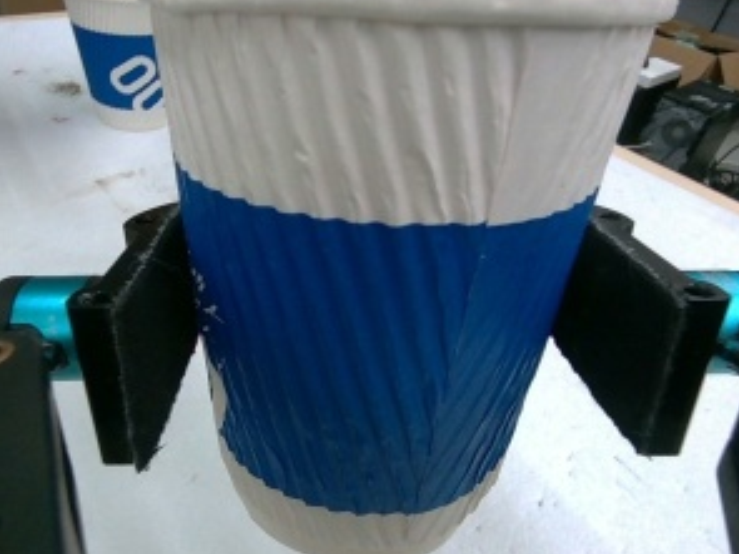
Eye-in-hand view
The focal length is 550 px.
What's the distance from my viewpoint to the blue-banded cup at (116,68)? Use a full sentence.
The distance between the camera and the blue-banded cup at (116,68) comes out to 33.6 centimetres.
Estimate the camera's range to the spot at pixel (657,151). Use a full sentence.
From the lens, the spot at pixel (657,151) is about 161.6 centimetres away.
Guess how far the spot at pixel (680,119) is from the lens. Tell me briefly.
The depth at the spot at pixel (680,119) is 154.8 centimetres.
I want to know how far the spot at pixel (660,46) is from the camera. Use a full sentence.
From the viewpoint of this photo, the spot at pixel (660,46) is 223.2 centimetres away.
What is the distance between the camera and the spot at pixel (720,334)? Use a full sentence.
From where the picture was taken, the spot at pixel (720,334) is about 7.9 centimetres away.
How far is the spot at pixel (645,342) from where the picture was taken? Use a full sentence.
The distance between the camera and the spot at pixel (645,342) comes out to 7.8 centimetres.
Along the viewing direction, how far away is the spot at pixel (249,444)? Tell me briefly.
The depth at the spot at pixel (249,444) is 8.6 centimetres.
